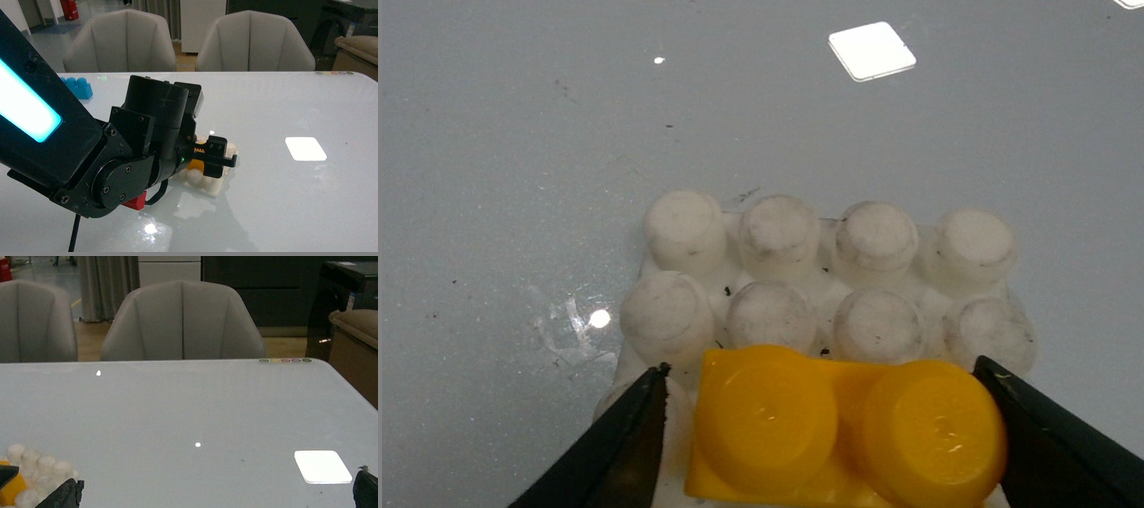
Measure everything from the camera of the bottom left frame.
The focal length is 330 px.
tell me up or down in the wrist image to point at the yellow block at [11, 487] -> down
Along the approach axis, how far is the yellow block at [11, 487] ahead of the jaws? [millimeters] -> 232
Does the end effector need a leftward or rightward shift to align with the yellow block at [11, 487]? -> left
